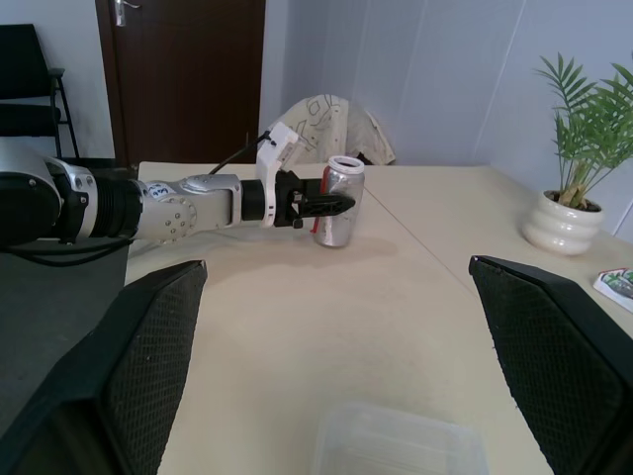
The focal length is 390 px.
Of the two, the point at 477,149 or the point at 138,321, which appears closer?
the point at 138,321

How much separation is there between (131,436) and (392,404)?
29.4 centimetres

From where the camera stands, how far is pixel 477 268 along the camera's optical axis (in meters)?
0.10

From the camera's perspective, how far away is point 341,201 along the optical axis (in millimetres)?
477

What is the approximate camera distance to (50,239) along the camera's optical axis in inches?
13.21

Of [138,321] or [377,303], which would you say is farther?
[377,303]

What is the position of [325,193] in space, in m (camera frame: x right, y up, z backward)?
(0.016, 0.050, -0.477)

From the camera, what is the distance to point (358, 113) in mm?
1459

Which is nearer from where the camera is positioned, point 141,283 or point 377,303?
point 141,283

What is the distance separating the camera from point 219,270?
1.437 feet

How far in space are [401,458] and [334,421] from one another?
54 mm

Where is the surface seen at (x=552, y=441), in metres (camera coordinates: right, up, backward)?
(0.043, -0.038, -0.070)

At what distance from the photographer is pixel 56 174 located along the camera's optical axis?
31.1cm

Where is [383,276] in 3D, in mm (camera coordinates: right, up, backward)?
(87, -51, -478)

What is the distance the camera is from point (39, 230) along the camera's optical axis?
291mm

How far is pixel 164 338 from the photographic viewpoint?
0.245 ft

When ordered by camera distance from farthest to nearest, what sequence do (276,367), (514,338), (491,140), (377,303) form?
1. (491,140)
2. (377,303)
3. (276,367)
4. (514,338)

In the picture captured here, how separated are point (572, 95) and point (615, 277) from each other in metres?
0.29

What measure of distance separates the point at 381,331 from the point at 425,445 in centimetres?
12.3

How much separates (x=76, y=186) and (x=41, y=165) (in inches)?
1.16

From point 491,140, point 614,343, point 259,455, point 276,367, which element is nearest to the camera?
point 614,343

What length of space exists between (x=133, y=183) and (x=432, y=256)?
0.39m

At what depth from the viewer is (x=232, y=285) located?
421 mm
